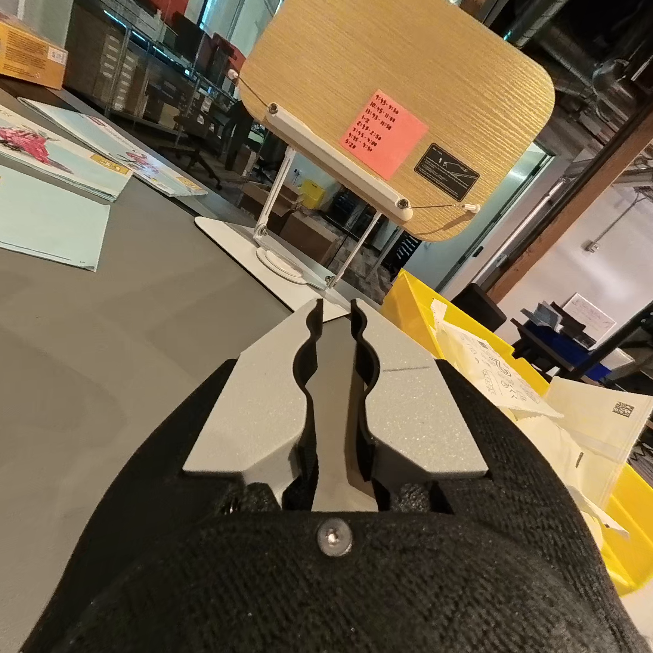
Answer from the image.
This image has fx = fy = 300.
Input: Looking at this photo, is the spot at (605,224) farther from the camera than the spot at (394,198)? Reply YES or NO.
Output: YES
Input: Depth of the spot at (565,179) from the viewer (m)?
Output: 3.71
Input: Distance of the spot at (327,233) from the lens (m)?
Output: 2.98
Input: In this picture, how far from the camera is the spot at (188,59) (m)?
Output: 3.55
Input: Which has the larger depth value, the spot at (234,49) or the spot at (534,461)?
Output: spot at (234,49)
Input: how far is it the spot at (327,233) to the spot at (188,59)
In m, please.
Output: 2.73
